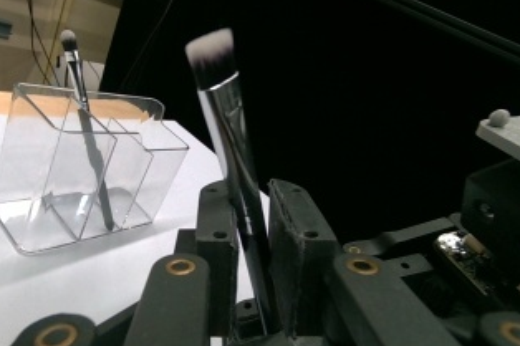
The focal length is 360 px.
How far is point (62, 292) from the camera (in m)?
0.24
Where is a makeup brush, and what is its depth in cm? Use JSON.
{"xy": [209, 52], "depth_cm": 7.7}
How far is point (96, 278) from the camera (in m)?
0.26
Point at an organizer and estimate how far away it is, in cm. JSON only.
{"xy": [90, 163], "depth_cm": 23.3}
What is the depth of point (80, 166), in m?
0.23
